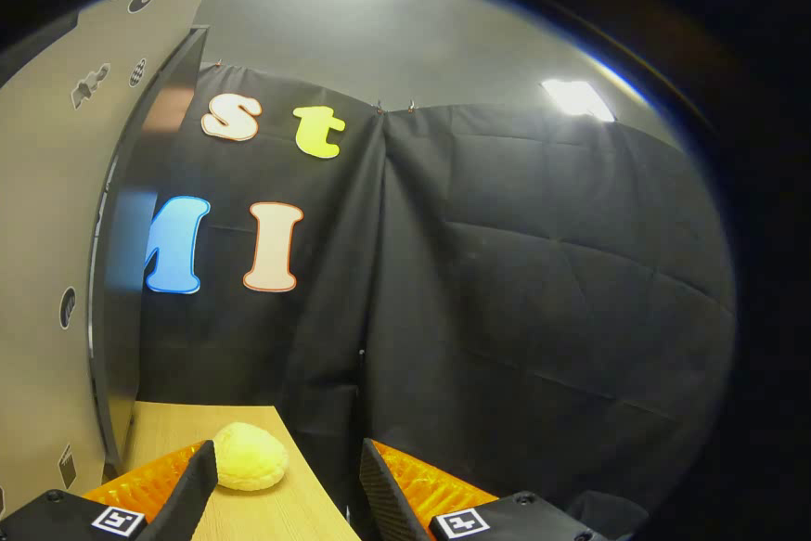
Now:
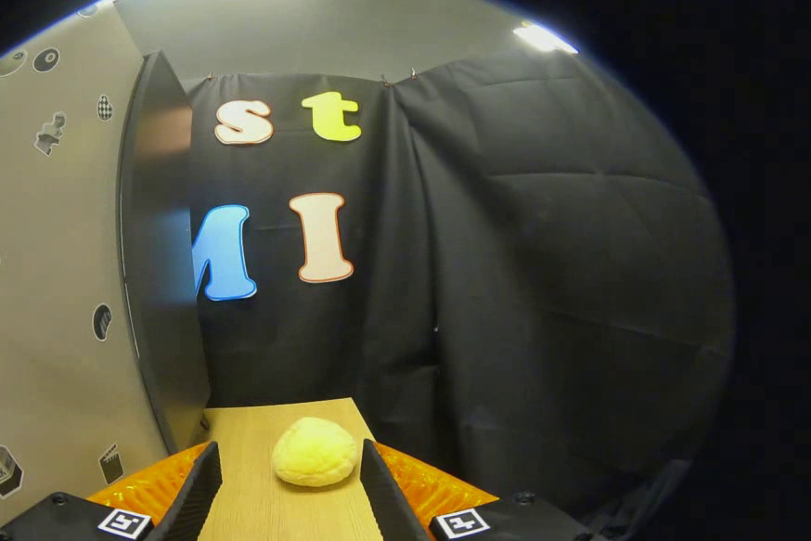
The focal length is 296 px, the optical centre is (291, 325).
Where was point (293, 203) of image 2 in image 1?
[254, 208]
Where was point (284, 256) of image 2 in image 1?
[232, 259]
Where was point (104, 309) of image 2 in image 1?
[71, 293]
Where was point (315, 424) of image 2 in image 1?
[247, 430]
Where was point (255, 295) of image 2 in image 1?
[196, 293]
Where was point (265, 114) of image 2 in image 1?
[255, 114]
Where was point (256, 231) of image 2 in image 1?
[212, 228]
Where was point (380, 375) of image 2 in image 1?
[302, 388]
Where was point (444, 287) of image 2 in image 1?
[377, 313]
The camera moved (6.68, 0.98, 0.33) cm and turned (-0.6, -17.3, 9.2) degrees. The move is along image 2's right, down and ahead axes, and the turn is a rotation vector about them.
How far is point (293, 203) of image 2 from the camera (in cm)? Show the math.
Same point in image 1: (254, 208)
Lens distortion: too large to triangulate
Estimated depth ~ 77.4 cm
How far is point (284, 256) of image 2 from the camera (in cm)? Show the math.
Same point in image 1: (232, 259)
Lens distortion: too large to triangulate
Estimated depth ~ 79.6 cm
